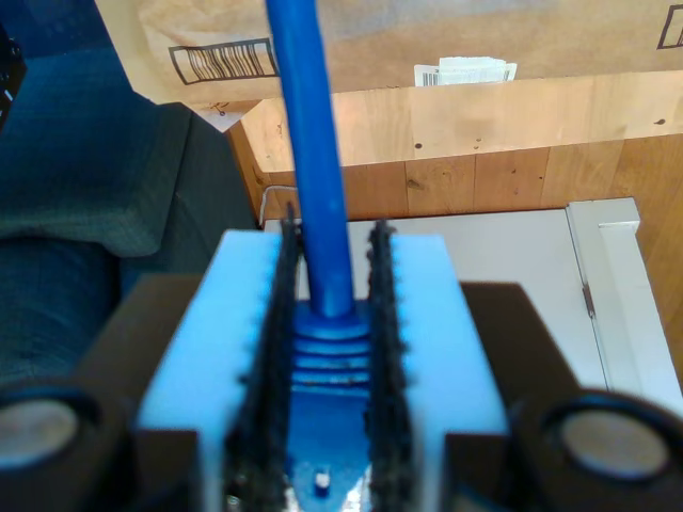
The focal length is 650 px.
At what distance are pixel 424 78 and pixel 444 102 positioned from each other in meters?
0.155

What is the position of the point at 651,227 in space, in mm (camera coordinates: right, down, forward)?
(969, -84, 2100)

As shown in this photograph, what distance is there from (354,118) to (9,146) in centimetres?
75.0

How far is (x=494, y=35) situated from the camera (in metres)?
0.461

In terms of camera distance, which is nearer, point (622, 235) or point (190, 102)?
point (190, 102)

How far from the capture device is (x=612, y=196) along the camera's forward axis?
1998 mm

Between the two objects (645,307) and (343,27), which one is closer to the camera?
(343,27)

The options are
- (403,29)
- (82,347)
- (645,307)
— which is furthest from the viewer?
(645,307)

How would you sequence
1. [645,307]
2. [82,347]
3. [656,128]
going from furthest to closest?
[645,307], [82,347], [656,128]

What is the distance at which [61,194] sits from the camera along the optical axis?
105.6cm

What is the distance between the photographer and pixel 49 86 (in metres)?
1.214

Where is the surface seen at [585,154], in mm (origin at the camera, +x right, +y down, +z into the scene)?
(674, -285, 1869)

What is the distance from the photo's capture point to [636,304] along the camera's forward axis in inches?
72.22

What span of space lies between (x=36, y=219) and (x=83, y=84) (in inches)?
11.82

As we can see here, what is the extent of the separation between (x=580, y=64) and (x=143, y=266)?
902 millimetres

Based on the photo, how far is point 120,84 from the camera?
1.202 m

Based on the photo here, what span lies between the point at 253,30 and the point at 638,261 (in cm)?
170.9

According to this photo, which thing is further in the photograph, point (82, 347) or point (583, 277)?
point (583, 277)

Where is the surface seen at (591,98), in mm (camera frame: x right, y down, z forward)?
(236, -151, 638)

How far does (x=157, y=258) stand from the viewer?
1.186 m

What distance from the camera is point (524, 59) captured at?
0.480 m

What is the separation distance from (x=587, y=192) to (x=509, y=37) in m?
1.644

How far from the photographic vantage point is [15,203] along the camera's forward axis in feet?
3.461
